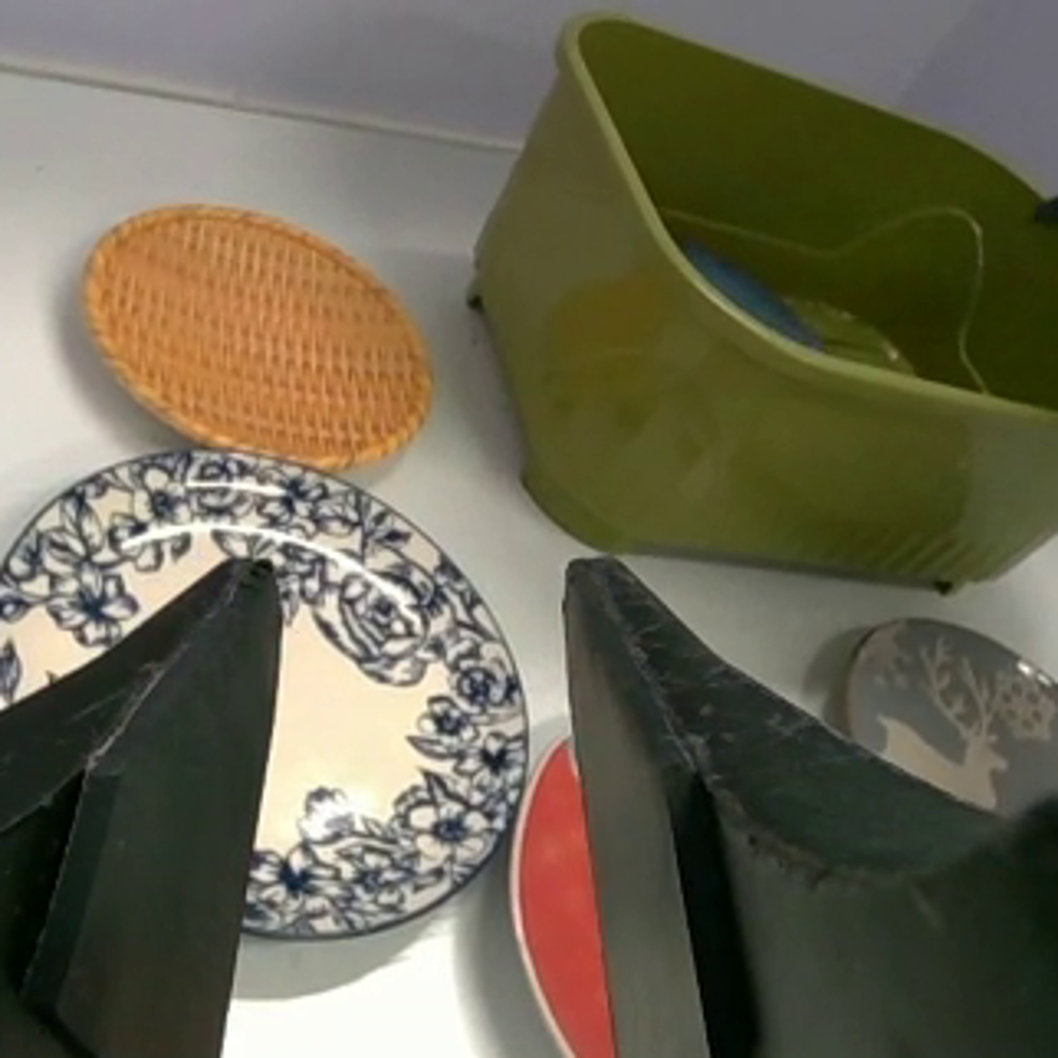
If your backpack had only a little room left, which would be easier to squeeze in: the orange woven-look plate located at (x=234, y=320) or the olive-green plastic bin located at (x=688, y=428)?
the orange woven-look plate
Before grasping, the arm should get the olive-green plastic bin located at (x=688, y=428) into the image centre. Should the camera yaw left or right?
right
